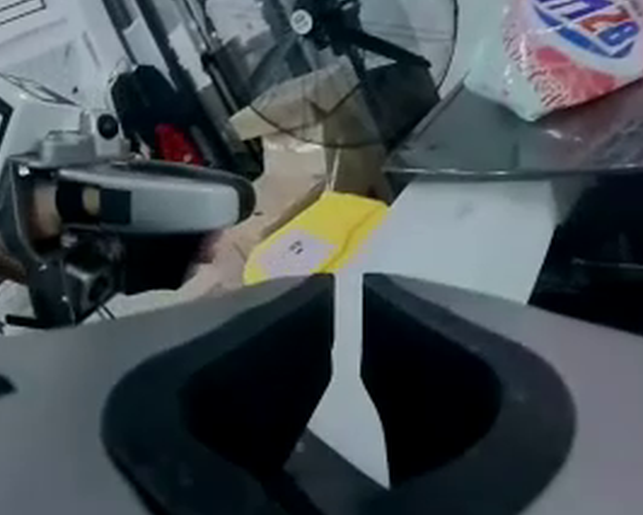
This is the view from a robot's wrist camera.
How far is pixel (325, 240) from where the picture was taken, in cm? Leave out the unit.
92.8
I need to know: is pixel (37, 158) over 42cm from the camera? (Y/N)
N
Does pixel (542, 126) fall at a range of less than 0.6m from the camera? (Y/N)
Y
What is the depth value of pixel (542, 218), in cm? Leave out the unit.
29.5
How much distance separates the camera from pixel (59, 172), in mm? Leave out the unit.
174
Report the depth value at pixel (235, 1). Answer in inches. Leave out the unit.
69.8
